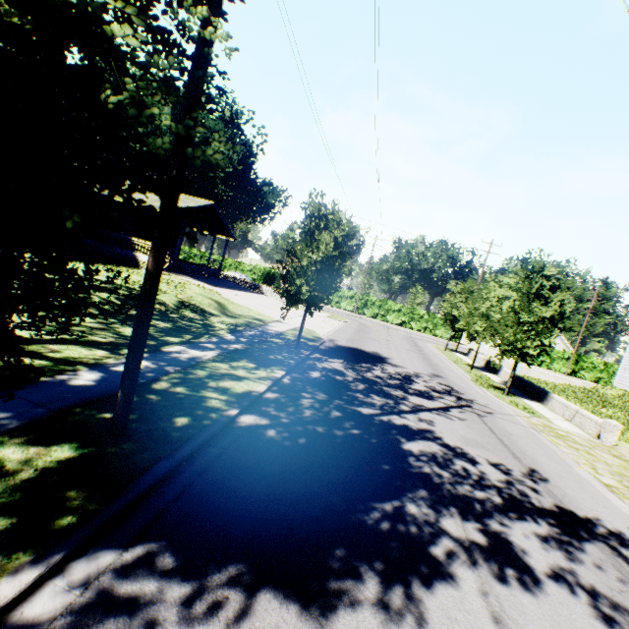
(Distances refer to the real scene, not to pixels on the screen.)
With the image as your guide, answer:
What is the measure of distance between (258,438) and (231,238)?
29264 millimetres

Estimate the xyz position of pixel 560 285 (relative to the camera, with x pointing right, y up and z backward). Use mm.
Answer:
(12115, 1427, -15477)

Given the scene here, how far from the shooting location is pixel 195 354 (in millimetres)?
9422

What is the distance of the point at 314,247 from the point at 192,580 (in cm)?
1113

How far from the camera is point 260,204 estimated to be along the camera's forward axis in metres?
72.9

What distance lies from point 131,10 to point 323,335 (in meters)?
18.6

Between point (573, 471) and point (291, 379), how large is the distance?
8333 mm

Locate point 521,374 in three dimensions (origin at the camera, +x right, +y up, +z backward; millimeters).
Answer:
(18820, -5498, -28609)

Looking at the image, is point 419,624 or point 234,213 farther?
point 234,213

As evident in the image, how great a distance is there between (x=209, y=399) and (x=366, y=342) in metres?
16.4

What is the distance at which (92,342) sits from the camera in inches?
326

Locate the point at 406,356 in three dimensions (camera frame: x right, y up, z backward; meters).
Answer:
(6.16, -2.80, -21.08)

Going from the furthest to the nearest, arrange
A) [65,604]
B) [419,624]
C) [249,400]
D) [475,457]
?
[475,457], [249,400], [419,624], [65,604]

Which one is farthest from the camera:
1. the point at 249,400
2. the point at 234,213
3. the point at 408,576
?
the point at 234,213

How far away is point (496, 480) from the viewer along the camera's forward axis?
6957 mm

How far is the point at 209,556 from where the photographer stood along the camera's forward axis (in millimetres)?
3396

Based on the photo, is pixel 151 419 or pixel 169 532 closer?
pixel 169 532

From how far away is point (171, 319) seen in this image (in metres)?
12.9

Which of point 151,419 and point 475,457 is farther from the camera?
point 475,457

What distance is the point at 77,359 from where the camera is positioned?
714 centimetres

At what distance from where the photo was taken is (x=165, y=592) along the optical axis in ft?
9.64

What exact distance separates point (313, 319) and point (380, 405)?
16.8 meters

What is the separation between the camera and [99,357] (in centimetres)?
758
